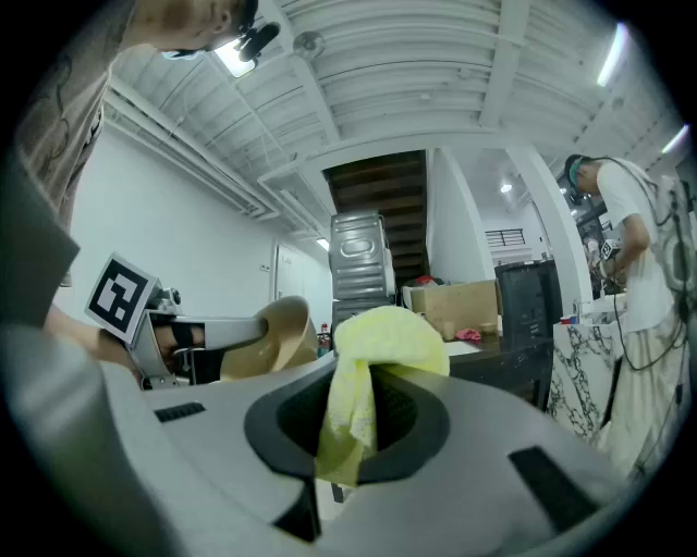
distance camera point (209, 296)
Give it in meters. That's 1.545 meters.
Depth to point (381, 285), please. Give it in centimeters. 130.8 centimeters from the camera.
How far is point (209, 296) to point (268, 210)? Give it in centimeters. ~142.8 centimeters
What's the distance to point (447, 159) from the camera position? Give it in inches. Close to 50.8 inches.
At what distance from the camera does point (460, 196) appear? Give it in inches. I'd say 49.2 inches.
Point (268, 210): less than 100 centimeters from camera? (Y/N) N
